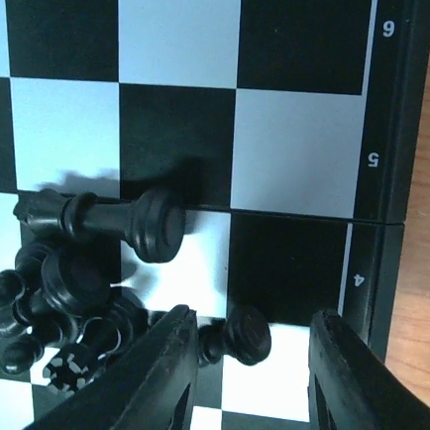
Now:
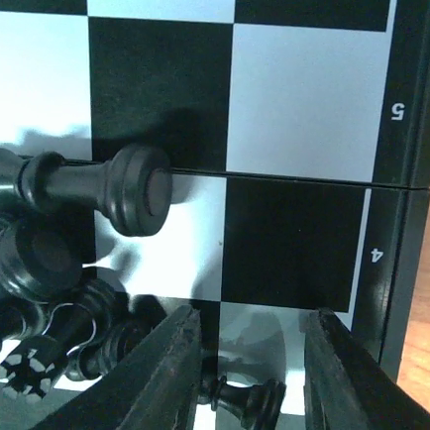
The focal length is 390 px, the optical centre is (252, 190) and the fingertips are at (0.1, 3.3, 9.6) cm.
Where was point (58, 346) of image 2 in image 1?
[90, 352]
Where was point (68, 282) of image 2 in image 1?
[99, 300]
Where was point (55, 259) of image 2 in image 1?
[89, 280]
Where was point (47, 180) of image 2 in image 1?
[84, 216]
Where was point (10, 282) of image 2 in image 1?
[53, 299]
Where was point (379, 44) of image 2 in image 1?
[356, 105]
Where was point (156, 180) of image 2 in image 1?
[172, 216]
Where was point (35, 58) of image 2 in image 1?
[75, 116]
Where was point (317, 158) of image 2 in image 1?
[306, 198]
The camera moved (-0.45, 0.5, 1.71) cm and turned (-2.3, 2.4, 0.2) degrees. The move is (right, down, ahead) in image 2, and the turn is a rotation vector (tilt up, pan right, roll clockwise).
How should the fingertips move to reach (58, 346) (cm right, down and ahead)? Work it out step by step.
In image 1: (90, 352)
Lens distortion: small
With the camera's turn undone = (90, 352) rotated by (2.3, -2.4, -0.2) degrees = (74, 337)
Disparity in x = 74 - 58 = 16 px
Pixels from centre = 74 - 252 = -178 px
Depth = (focal length × move right - pixels from centre × move ahead) / disparity = (390 × (-0.45) - (-178) × 1.71) / 16 = (-175.5 - (-304.38)) / 16 = 128.88 / 16 = 8.1 cm
Right of the camera = (x - centre x) × depth / focal length = (58 - 252) × 8.1 / 390 = -4.0 cm
Down from the camera = (y - centre y) × depth / focal length = (346 - 190) × 8.1 / 390 = 3.2 cm
From the fingertips = (right, down, depth) - fingertips = (-4.0, 3.2, 8.1) - (0.1, 3.3, 9.6) = (-4.1, -0.1, -1.5) cm
Between the fingers? maybe
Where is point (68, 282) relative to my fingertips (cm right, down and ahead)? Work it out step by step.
In image 1: (99, 300)
Lens distortion: small
With the camera's turn undone = (99, 300) rotated by (2.3, -2.4, -0.2) degrees = (82, 286)
Disparity in x = 82 - 68 = 14 px
Pixels from centre = 82 - 252 = -170 px
Depth = (focal length × move right - pixels from centre × move ahead) / disparity = (390 × (-0.45) - (-170) × 1.71) / 14 = (-175.5 - (-290.7)) / 14 = 115.2 / 14 = 8.2 cm
Right of the camera = (x - centre x) × depth / focal length = (68 - 252) × 8.2 / 390 = -3.9 cm
Down from the camera = (y - centre y) × depth / focal length = (282 - 190) × 8.2 / 390 = 1.9 cm
From the fingertips = (right, down, depth) - fingertips = (-3.9, 1.9, 8.2) - (0.1, 3.3, 9.6) = (-4.0, -1.4, -1.4) cm
Between the fingers? no
